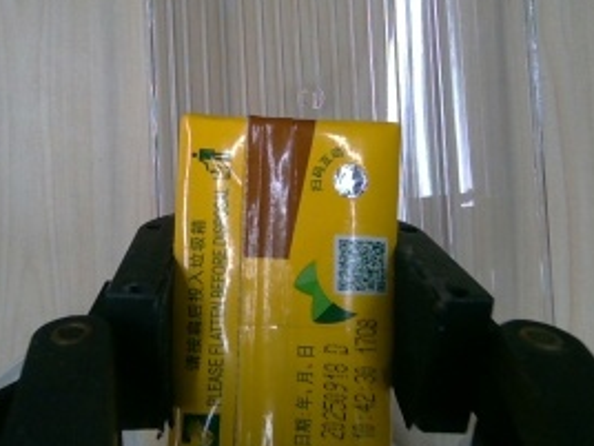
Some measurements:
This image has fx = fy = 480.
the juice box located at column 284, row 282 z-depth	7.1 centimeters
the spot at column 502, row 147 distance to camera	28.7 centimeters
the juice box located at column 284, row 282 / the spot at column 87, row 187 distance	21.2 centimeters
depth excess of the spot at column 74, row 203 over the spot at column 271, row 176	17.6 centimeters
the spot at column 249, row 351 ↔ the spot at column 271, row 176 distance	2.6 centimeters
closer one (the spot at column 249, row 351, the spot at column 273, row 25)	The spot at column 249, row 351
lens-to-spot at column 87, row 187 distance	24.9 centimeters
